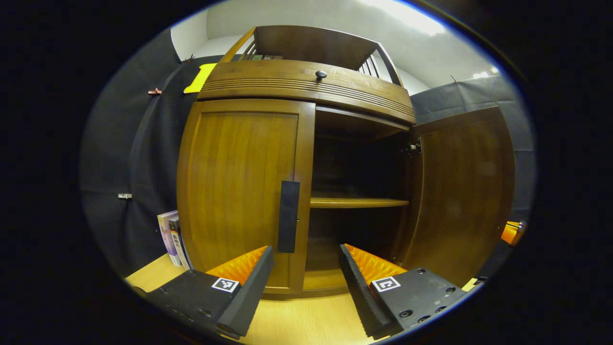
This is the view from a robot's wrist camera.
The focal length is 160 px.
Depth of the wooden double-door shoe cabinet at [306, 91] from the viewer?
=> 28.6cm from the camera.
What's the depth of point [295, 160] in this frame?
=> That's 28.5cm.
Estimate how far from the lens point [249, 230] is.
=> It's roughly 27.5cm from the lens.
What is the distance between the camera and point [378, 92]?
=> Maybe 31.0cm.
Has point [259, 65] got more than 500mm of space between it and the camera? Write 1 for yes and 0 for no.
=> 0
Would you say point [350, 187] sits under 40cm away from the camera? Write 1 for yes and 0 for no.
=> 0
